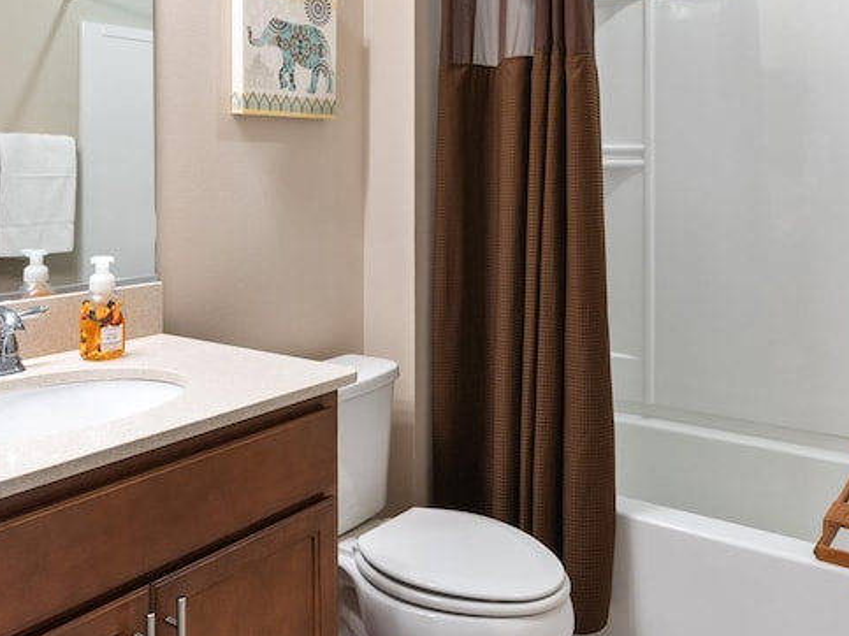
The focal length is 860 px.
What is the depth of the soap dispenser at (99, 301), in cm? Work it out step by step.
Endpoints: (102, 255), (102, 361)
Actual size ~ 19.4 cm
Size in pixels = 361 - 255 = 106 px
Depth = focal length * actual size / size in pixels = 860 * 19.4 / 106 = 157.4 cm
